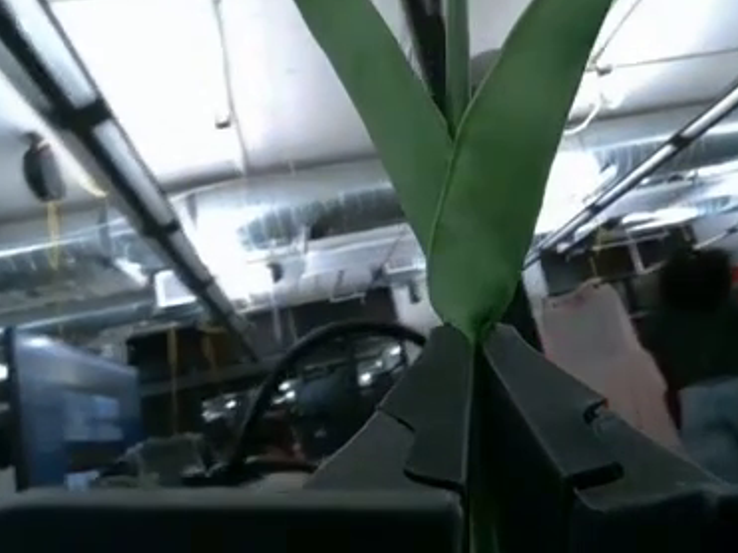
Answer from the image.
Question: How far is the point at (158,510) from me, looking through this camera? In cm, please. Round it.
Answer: 4

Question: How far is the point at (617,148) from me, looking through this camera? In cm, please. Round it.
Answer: 448

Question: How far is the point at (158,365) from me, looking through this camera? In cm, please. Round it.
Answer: 513

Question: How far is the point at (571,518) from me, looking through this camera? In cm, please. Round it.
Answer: 6

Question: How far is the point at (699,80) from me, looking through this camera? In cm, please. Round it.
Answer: 422

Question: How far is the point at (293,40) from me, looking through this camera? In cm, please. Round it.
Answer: 316

